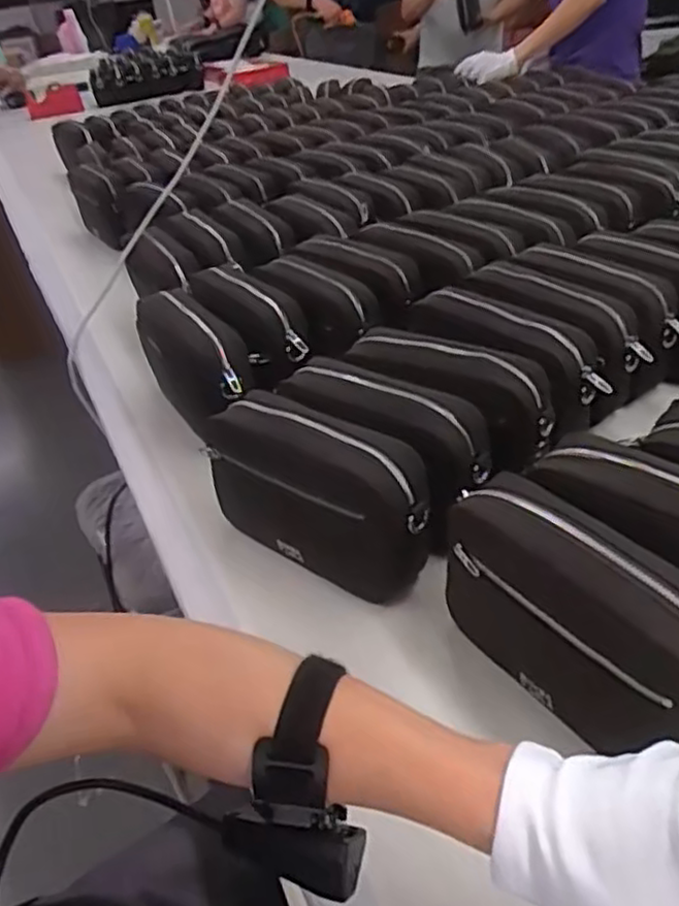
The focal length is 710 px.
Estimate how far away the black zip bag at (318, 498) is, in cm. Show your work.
Edge pixels: (206, 432), (428, 544)
Actual size: about 19.7 cm
Size in the image = sqrt((428 - 206)^2 + (544 - 432)^2) = 249 px
Depth = focal length * actual size / size in the image = 710 * 19.7 / 249 = 56.2 cm
